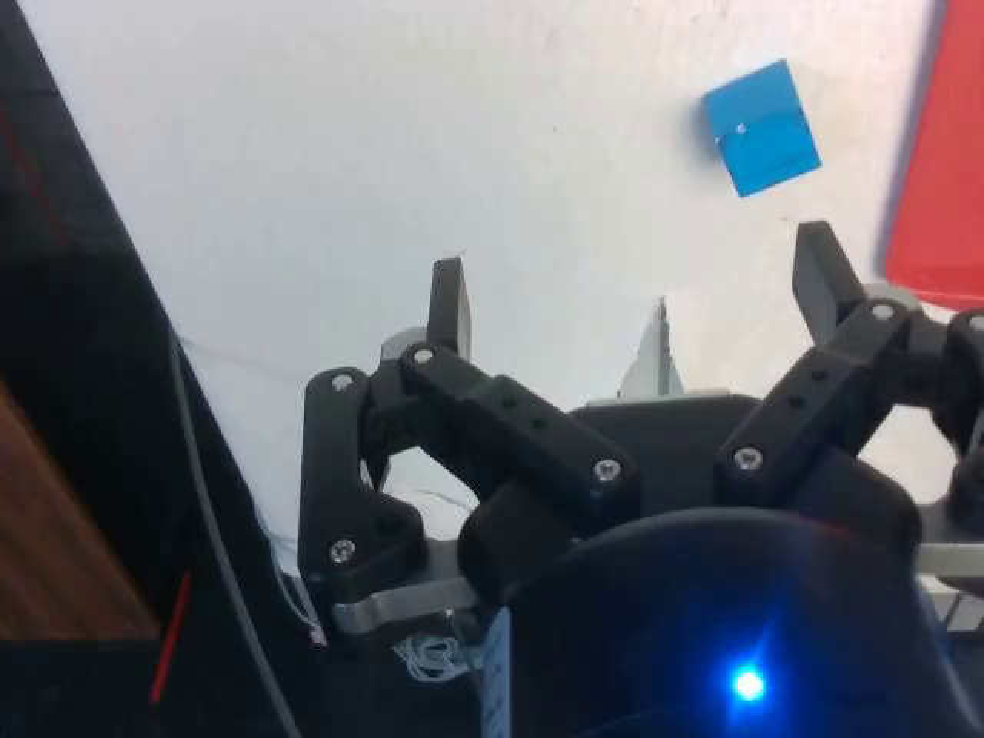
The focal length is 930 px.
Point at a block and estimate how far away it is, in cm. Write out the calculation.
Position in the image: (757, 116)
Endpoints: (741, 78), (782, 180)
Size in the image = sqrt((782 - 741)**2 + (180 - 78)**2) = 110 px
Physical size ~ 6.5 cm
Distance = focal length * physical size / size in the image = 930 * 6.5 / 110 = 55.0 cm
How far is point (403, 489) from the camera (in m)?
0.87
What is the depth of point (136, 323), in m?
1.61
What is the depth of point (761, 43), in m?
0.55
